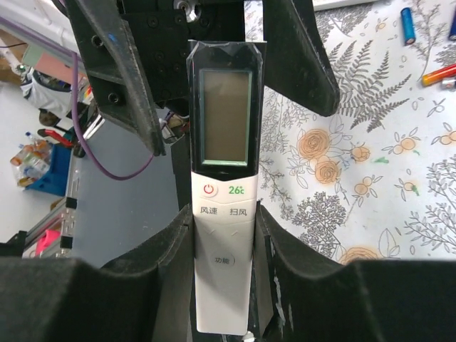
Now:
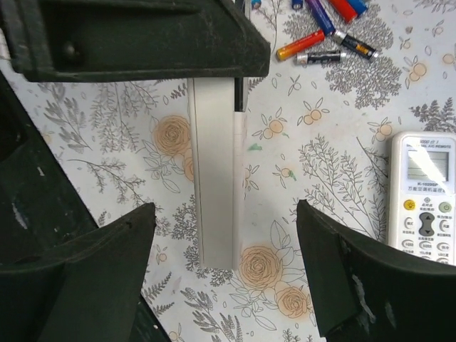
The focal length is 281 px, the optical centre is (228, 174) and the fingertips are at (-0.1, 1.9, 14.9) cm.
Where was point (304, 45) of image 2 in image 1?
[452, 71]
